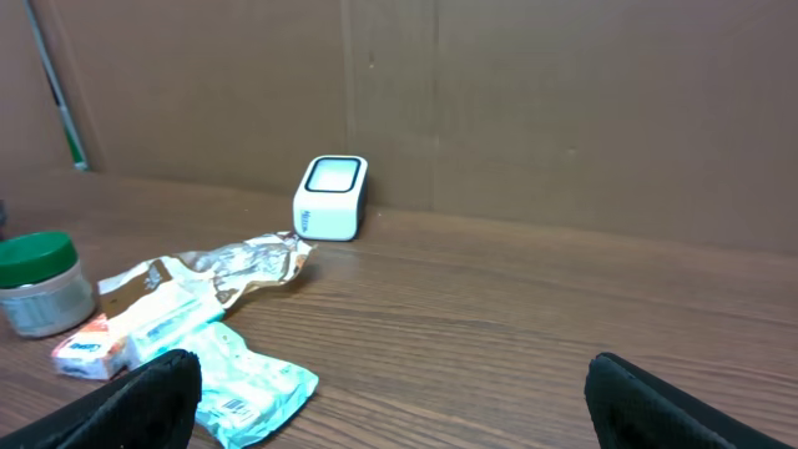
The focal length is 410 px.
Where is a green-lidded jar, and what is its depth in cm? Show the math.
Location: (45, 288)
Endpoints: (29, 235), (55, 333)
Apparent size = √((55 − 29)² + (333 − 235)²) = 101 px
True size ≈ 9.8 cm
Depth = focal length × true size / apparent size = 410 × 9.8 / 101 = 39.8 cm
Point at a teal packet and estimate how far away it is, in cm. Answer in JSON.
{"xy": [258, 387], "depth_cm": 29.5}
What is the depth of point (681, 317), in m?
0.405
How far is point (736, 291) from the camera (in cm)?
44.8
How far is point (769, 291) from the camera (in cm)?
44.7
